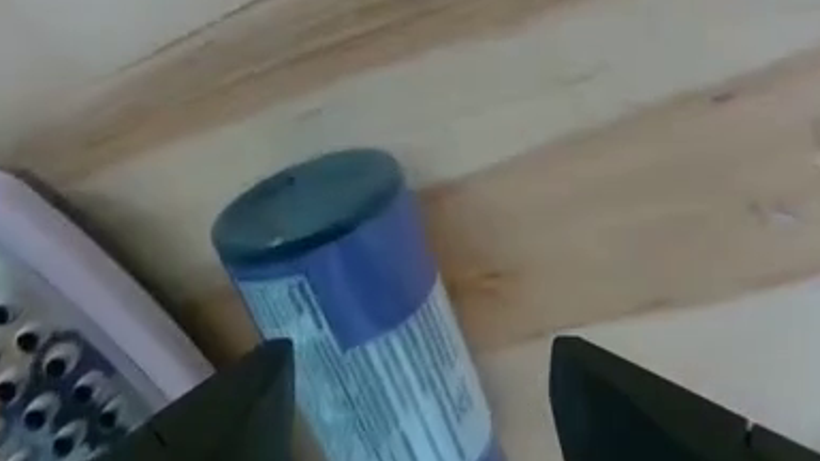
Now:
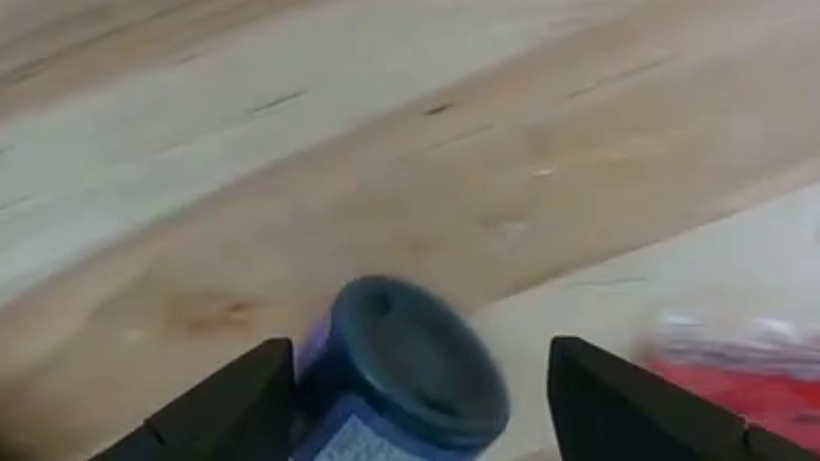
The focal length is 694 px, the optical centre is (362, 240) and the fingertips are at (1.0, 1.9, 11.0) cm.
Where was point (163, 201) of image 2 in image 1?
[450, 167]
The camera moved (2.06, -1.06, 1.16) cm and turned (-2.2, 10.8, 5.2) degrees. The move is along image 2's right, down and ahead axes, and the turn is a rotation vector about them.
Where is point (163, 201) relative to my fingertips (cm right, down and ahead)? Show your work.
In image 1: (450, 167)
Lens distortion: small
With the camera's turn undone = (450, 167) rotated by (2.2, -10.8, -5.2) degrees = (311, 139)
Shift in x = 311 − 163 = 148 px
Pixels from centre = 311 − 362 = -51 px
Depth = (focal length × move right − pixels from centre × move ahead) / shift = (694 × 2.06 − (-51) × 1.16) / 148 = (1429.64 − (-59.16)) / 148 = 1488.8 / 148 = 10.1 cm
Right of the camera = (x − centre x) × depth / focal length = (163 − 362) × 10.1 / 694 = -2.9 cm
Down from the camera = (y − centre y) × depth / focal length = (201 − 240) × 10.1 / 694 = -0.6 cm
Offset = (right, down, depth) − fingertips = (-2.9, -0.6, 10.1) − (1.0, 1.9, 11.0) = (-3.9, -2.5, -0.9) cm
Would the fingertips close on that exact spot? no
